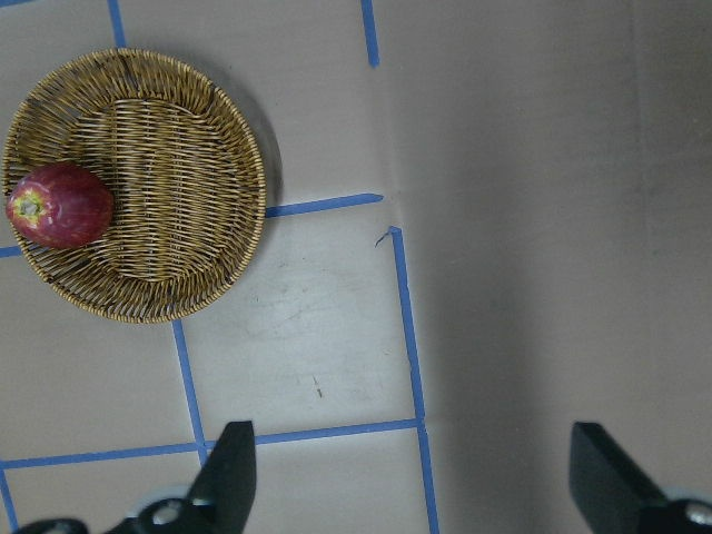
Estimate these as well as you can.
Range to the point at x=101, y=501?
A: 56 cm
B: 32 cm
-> A: 56 cm
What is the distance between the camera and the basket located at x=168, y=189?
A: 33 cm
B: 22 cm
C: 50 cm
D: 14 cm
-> C: 50 cm
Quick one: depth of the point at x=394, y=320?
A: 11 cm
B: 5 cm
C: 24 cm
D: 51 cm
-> D: 51 cm
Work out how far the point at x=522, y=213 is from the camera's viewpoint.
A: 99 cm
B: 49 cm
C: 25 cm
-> B: 49 cm
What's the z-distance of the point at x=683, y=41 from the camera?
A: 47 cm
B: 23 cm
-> A: 47 cm
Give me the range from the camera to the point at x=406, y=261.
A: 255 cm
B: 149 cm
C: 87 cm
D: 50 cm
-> D: 50 cm
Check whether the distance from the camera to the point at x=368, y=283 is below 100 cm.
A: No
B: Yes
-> B: Yes
